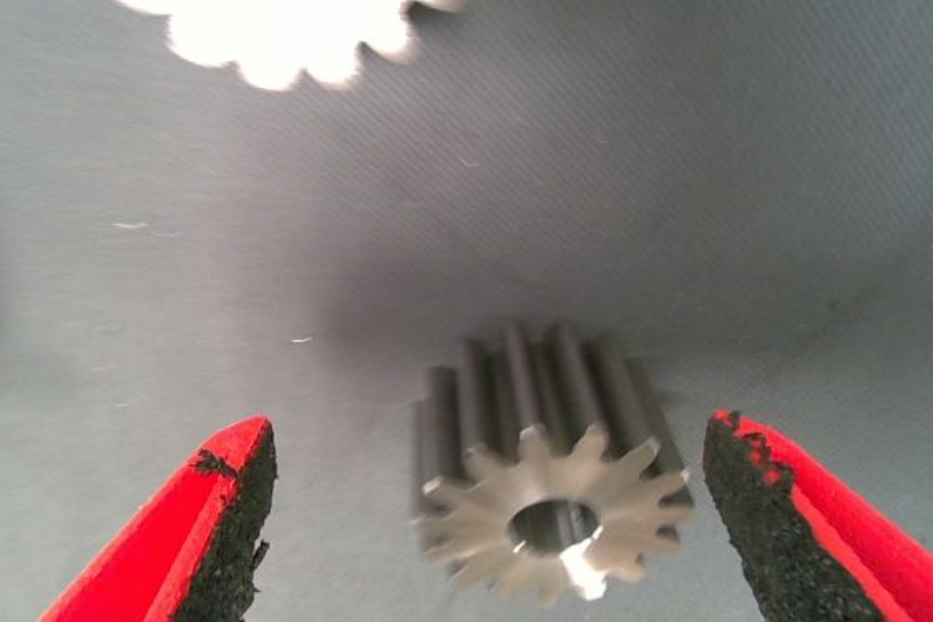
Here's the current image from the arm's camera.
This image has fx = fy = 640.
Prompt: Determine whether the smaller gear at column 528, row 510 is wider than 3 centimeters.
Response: yes

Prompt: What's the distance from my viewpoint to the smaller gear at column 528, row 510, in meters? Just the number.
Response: 0.117

